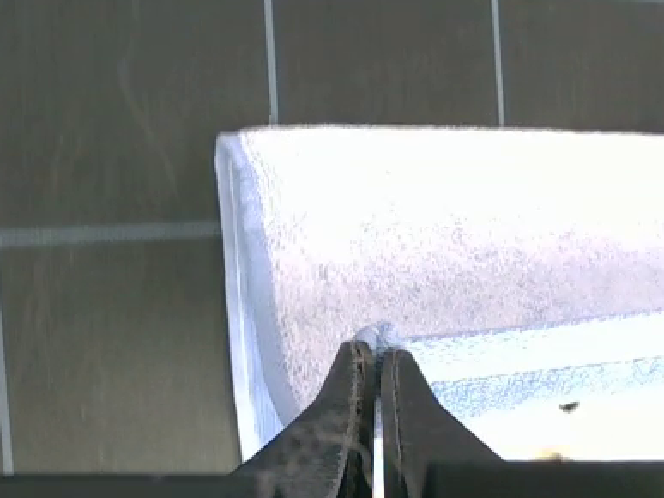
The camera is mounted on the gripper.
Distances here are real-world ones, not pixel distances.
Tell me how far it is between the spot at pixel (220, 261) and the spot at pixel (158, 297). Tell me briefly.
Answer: Roughly 3 centimeters.
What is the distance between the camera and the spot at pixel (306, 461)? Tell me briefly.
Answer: It's about 8 centimeters away.
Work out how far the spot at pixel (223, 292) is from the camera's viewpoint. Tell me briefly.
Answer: I'd say 27 centimeters.
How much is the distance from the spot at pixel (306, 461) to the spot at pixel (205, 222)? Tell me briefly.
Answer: Estimated: 19 centimeters.
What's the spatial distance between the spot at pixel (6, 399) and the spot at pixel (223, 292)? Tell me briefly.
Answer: 9 centimeters or so.
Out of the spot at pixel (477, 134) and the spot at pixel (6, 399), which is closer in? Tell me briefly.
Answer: The spot at pixel (6, 399).
